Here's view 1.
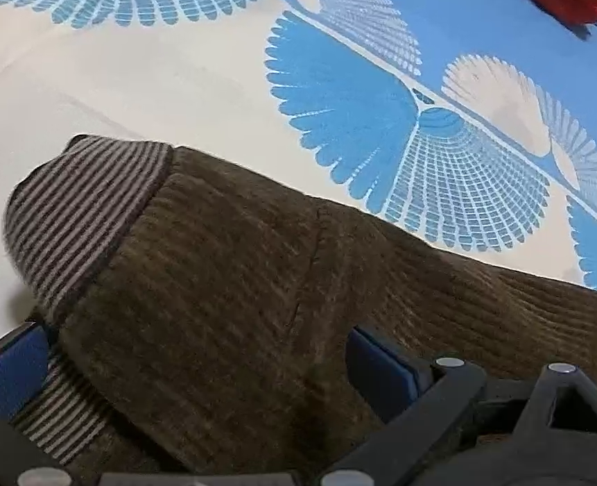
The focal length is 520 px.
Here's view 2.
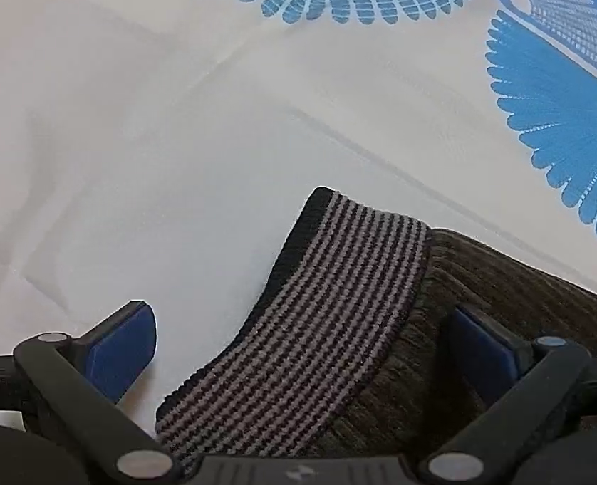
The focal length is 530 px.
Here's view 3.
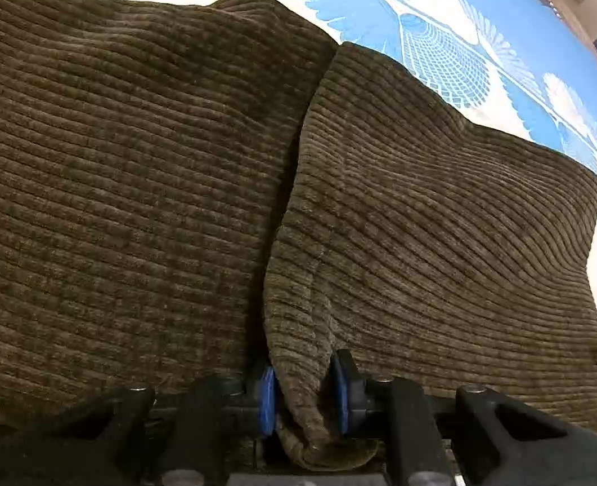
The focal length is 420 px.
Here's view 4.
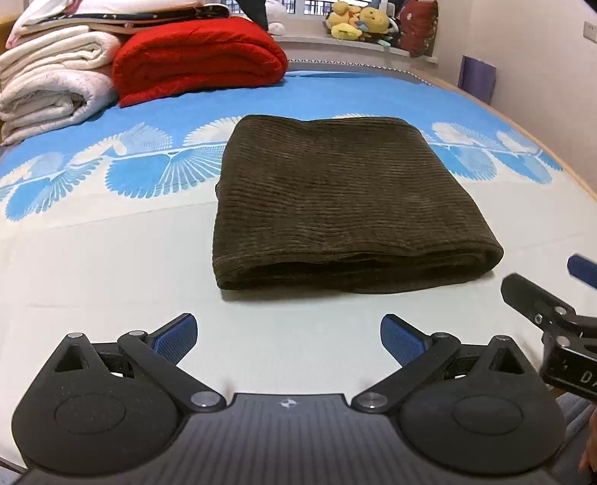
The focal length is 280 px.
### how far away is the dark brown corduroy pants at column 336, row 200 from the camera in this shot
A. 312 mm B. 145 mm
A.

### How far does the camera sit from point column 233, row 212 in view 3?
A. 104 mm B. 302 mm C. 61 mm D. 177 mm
D.

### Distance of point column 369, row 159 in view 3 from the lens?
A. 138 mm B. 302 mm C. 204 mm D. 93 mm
C.

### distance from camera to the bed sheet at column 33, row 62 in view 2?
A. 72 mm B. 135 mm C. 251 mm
C.

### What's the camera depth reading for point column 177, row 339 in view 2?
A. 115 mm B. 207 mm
B.

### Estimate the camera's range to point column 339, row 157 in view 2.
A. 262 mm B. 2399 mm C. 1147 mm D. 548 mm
A.

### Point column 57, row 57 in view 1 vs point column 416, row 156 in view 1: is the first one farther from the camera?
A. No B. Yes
A.

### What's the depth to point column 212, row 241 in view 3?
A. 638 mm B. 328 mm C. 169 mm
C.

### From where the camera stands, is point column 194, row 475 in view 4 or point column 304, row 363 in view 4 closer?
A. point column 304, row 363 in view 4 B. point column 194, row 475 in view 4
B.

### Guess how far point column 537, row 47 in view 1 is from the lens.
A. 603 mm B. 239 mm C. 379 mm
A.

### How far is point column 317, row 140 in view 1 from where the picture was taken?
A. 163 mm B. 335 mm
B.

